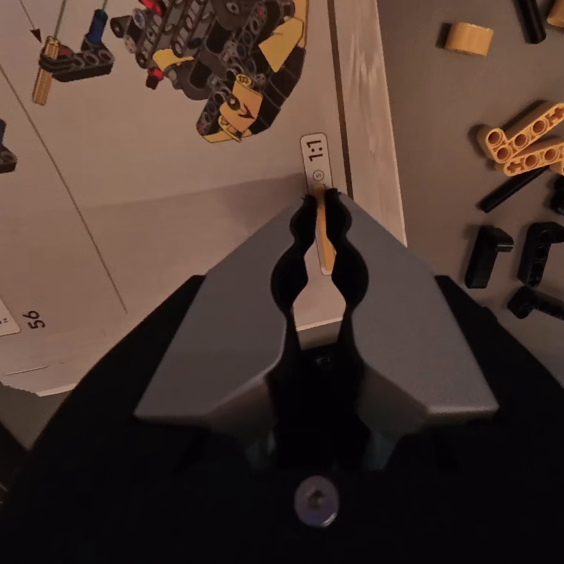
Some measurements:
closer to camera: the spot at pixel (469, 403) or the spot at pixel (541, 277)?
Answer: the spot at pixel (469, 403)
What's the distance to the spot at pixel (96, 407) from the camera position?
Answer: 7.2 centimeters
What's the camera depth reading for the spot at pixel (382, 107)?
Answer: 12.9 centimeters
